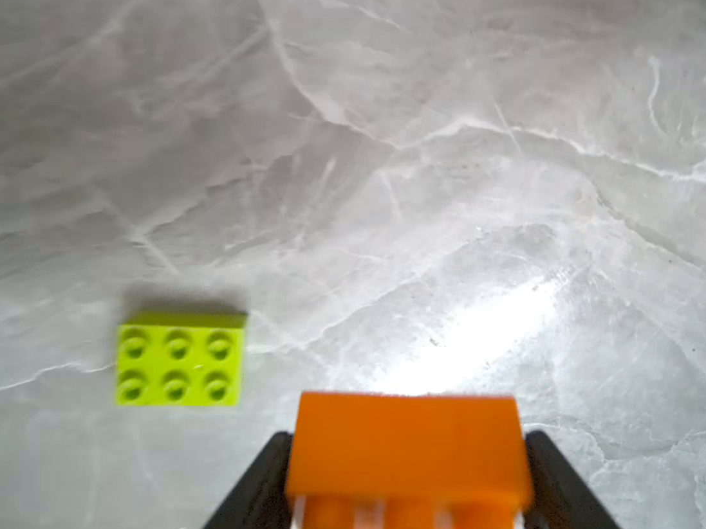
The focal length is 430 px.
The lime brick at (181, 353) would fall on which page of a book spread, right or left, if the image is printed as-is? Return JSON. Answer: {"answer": "left"}
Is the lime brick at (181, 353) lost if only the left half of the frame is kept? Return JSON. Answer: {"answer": "no"}
